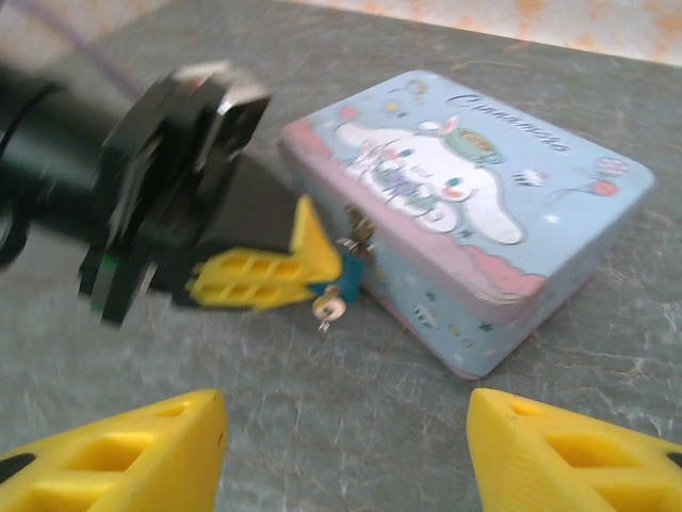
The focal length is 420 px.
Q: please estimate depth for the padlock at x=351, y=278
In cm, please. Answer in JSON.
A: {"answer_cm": 22.4}
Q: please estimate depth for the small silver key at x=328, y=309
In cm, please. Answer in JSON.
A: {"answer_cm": 20.7}
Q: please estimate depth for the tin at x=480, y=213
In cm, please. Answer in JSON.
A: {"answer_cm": 20.5}
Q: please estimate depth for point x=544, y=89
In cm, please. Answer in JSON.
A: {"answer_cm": 40.1}
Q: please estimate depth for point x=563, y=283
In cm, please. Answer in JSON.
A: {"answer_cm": 20.4}
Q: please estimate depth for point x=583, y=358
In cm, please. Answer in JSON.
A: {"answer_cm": 22.9}
